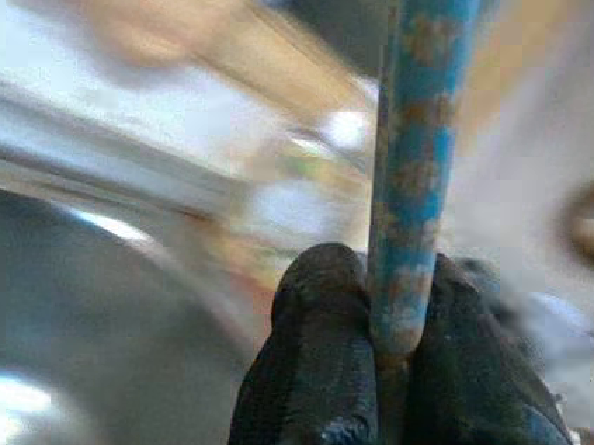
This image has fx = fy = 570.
Q1. Estimate the camera's range to the blue shaft at column 410, row 169. In meters, please.
A1. 0.061 m.

Q2. How do pixel column 537, row 416 and pixel column 268, row 156 compare, which is closer to the camera?
A2. Pixel column 537, row 416.

Q3. how far is it the blue shaft at column 410, row 169 to pixel column 537, row 416
In meters, please.
A3. 0.030 m.

Q4. Depth of pixel column 426, row 117 from the viewer in meters?
A4. 0.058 m.

Q5. How far is pixel column 367, row 428 from where the picture was taken in meters?
A5. 0.060 m.

